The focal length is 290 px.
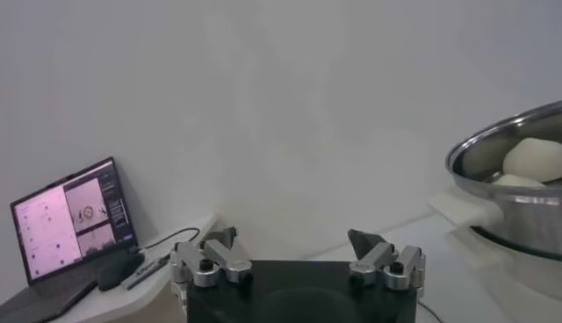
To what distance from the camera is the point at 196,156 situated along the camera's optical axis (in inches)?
31.37

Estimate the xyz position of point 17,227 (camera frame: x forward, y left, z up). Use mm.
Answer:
(880, 809, -188)

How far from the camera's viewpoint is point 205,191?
2.656 feet

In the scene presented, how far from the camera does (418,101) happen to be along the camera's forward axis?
2.215ft

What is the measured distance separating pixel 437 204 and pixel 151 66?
75.8 cm

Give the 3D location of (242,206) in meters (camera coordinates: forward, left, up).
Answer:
(0.796, 0.105, -0.111)

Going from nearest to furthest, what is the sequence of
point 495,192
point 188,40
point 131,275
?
point 495,192 → point 131,275 → point 188,40

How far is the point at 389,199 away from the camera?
72.4cm

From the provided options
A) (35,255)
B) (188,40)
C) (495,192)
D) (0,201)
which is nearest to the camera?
(495,192)

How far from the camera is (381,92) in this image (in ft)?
2.250

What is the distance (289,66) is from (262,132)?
0.178 m

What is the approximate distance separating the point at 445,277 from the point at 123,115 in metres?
0.867

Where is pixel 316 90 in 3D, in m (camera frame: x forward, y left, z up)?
(0.712, -0.087, 0.185)

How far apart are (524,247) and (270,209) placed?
1.852 feet

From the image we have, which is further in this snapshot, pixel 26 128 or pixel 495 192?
pixel 26 128

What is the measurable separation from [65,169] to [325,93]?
807 mm

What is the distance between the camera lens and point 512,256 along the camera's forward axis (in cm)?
30.9

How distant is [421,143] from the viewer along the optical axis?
0.690m

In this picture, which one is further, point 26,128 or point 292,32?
point 26,128

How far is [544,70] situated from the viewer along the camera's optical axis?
0.622 m

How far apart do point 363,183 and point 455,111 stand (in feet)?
0.877

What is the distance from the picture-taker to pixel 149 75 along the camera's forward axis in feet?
2.569

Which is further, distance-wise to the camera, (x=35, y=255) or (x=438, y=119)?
(x=35, y=255)
